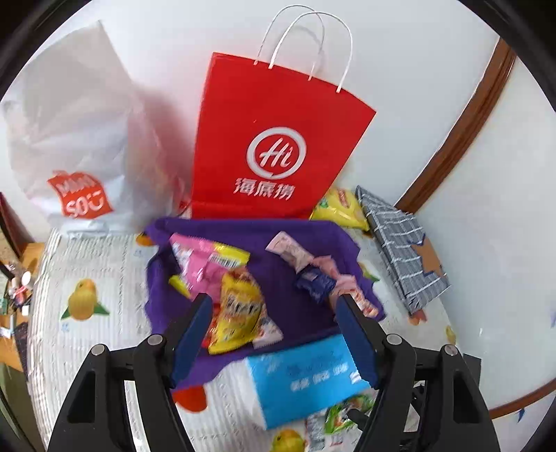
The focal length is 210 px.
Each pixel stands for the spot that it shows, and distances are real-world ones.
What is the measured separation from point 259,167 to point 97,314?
31.4 centimetres

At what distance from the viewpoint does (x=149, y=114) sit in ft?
0.85

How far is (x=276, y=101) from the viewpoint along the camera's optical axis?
21.5 cm

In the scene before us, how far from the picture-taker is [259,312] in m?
0.21

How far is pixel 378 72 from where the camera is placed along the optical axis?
0.920 feet

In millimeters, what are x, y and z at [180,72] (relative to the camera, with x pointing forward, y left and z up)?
(223, 141, 255)

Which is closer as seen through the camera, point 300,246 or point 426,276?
point 300,246

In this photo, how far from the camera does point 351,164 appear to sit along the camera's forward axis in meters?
0.48

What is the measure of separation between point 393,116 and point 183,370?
22.09 inches

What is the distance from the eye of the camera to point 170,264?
0.857 feet

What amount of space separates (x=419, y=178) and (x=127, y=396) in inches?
34.57

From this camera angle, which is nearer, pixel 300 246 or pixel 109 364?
pixel 109 364

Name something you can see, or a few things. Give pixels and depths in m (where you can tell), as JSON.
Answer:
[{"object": "red paper bag", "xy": [274, 139], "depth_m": 0.261}, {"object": "blue tissue box", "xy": [305, 379], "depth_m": 0.195}, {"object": "white plastic bag", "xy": [76, 146]}, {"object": "purple cloth", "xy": [284, 295], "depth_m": 0.320}, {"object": "yellow biscuit pack", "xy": [239, 309], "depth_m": 0.208}, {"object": "small blue packet", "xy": [314, 283], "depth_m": 0.321}]

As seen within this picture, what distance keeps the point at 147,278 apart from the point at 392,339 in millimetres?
266

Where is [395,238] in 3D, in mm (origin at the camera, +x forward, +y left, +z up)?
(507, -325, 7)

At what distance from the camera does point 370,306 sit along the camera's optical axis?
293 mm

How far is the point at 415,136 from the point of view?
17.12 inches
